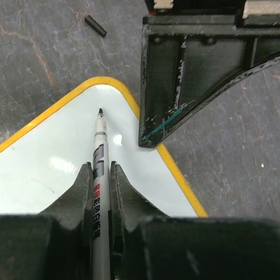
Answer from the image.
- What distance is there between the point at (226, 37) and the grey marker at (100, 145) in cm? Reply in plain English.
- It comes to 9.2 cm.
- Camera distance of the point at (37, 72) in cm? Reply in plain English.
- Somewhere near 36.2 cm.
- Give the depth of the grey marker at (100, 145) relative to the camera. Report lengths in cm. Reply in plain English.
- Roughly 15.1 cm from the viewpoint.
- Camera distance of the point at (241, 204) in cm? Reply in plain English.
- Somewhere near 48.2 cm.
